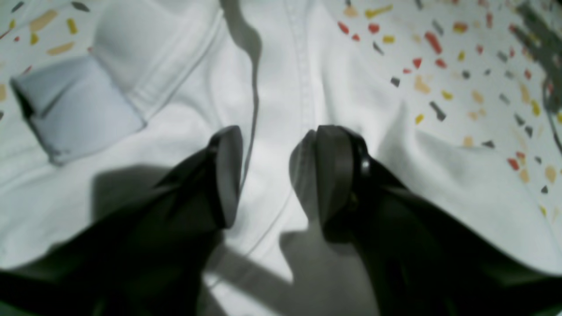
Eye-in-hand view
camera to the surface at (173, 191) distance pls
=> 6.9 cm
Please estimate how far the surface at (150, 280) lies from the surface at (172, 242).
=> 1.1 cm
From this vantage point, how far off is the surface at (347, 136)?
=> 8.6 cm
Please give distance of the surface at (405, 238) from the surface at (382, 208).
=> 1.1 cm
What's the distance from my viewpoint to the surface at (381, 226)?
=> 7.4 cm
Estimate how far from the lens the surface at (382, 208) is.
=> 7.4 cm
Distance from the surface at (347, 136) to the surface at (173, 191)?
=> 6.0 cm
